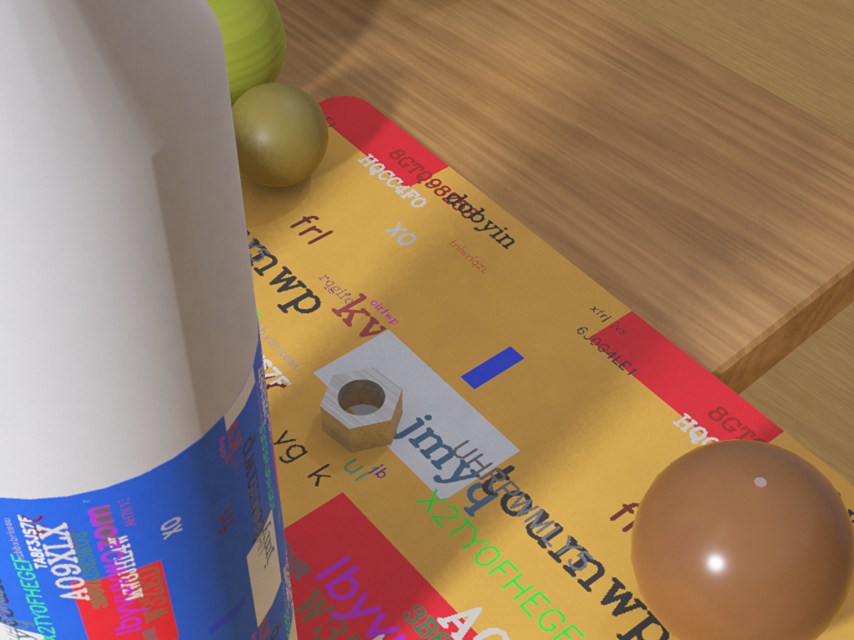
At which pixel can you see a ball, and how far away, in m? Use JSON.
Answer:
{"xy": [278, 134], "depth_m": 0.567}

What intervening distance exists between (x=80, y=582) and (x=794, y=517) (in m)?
0.200

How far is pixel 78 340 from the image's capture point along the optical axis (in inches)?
10.41

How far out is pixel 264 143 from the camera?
0.568 metres

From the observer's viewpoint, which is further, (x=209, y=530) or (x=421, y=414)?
(x=421, y=414)

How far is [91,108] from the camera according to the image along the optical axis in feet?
0.790

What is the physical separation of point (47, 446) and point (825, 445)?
1523 millimetres

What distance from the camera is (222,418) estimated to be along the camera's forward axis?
30.9 centimetres

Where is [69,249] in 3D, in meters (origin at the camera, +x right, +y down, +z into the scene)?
(-0.063, -0.012, 0.249)

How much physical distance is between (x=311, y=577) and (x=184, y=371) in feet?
0.624

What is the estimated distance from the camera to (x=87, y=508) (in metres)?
0.298

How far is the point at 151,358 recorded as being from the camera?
0.278 m

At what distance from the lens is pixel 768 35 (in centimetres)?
227.9

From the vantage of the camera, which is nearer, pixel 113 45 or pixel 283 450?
pixel 113 45

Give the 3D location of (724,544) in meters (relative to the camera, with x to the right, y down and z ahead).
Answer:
(0.084, 0.063, 0.400)

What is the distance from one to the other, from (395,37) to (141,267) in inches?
17.06

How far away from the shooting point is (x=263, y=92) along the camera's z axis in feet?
1.881

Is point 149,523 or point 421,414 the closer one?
point 149,523
